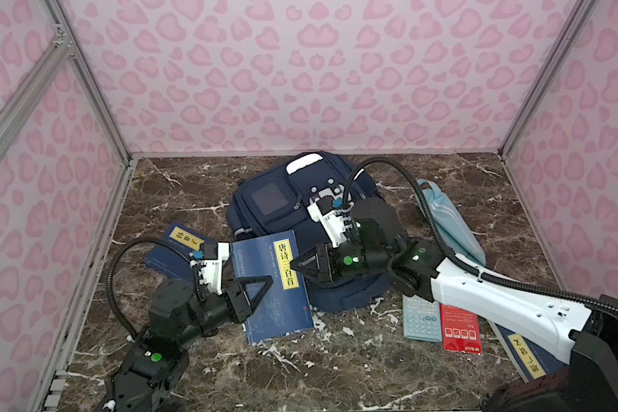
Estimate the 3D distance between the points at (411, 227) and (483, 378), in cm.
37.9
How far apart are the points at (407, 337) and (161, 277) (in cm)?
58.7
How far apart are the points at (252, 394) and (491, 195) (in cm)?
82.0
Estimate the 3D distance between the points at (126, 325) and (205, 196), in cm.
54.5
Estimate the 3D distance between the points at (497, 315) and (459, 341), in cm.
39.6
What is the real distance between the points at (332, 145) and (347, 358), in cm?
64.2
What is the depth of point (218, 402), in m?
0.796
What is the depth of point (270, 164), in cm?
120.9
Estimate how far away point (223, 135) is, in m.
1.216
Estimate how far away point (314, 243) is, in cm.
71.0
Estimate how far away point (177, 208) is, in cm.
111.0
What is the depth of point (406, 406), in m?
0.789
